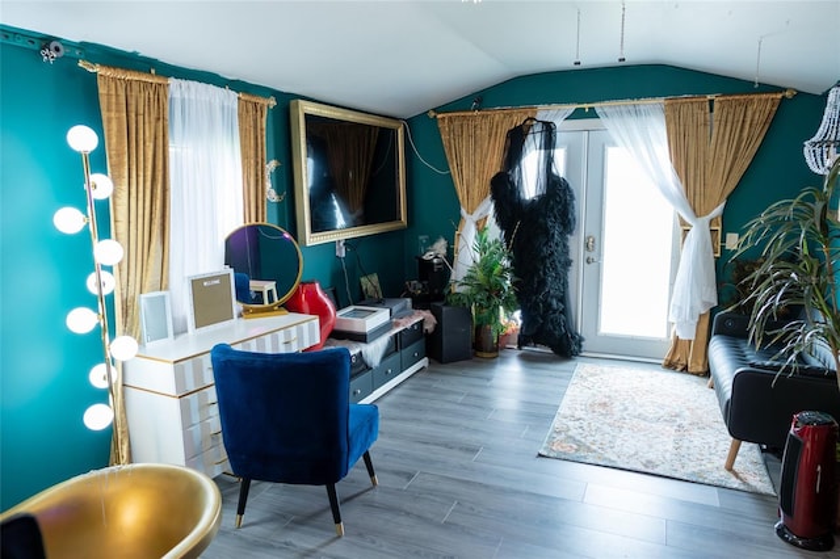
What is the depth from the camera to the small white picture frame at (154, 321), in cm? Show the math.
Edge pixels: (154, 291), (158, 342)
Real size across the view ~ 24.9 cm
Apparent size = sqrt((158 - 154)**2 + (342 - 291)**2) = 51 px
Focal length ~ 550 px
Depth = focal length * real size / apparent size = 550 * 24.9 / 51 = 268.5 cm
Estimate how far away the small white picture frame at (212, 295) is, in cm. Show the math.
Edge pixels: (212, 271), (212, 326)
Real size across the view ~ 29.9 cm
Apparent size = 326 - 271 = 55 px
Depth = focal length * real size / apparent size = 550 * 29.9 / 55 = 299.0 cm
